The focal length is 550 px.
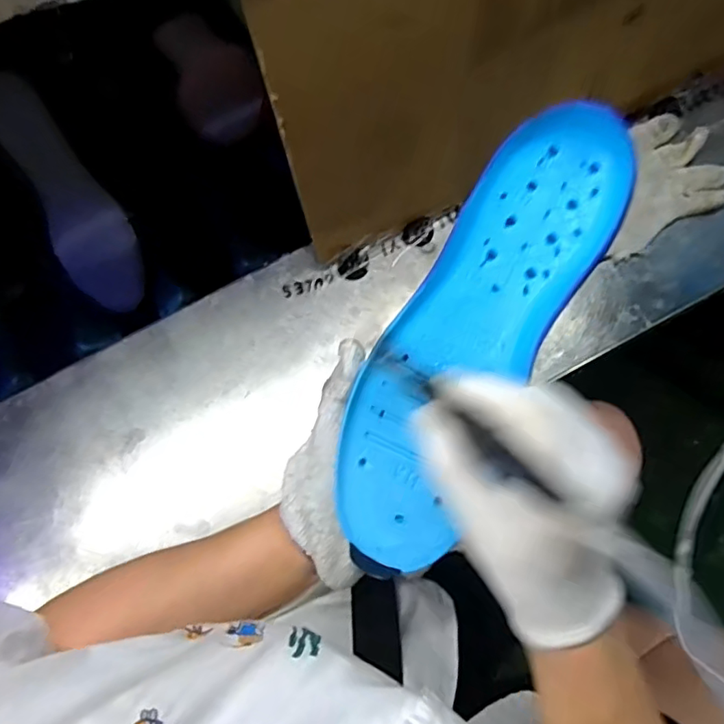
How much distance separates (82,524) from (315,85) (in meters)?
0.449

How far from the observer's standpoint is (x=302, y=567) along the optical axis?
372mm

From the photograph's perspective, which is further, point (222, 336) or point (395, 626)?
point (222, 336)

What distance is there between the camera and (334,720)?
0.250 metres

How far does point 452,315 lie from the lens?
0.340 metres

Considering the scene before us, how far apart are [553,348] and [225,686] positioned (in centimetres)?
41.7

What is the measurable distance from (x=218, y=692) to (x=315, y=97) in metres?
0.355

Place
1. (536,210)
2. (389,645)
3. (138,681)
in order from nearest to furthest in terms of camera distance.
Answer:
1. (138,681)
2. (536,210)
3. (389,645)

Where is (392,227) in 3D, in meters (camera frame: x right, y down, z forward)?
(0.031, -0.135, 0.547)

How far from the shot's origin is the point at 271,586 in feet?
1.194

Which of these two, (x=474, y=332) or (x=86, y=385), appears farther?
(x=86, y=385)

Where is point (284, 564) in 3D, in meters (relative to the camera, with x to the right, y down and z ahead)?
(-0.052, 0.137, 0.370)

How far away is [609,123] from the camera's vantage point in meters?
0.295

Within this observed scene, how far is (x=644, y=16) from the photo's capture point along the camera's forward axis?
0.441m

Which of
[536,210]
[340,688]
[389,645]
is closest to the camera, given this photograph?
[340,688]

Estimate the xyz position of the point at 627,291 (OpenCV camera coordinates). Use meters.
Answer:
(0.265, -0.071, 0.546)

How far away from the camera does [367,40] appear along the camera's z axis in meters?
0.356

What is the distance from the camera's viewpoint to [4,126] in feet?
2.034

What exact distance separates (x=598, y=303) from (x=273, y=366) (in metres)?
0.332

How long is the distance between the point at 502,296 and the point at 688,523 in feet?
0.688

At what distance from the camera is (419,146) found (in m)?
0.454

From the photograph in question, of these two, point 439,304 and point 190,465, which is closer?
point 439,304

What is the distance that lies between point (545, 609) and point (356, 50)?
1.140 feet
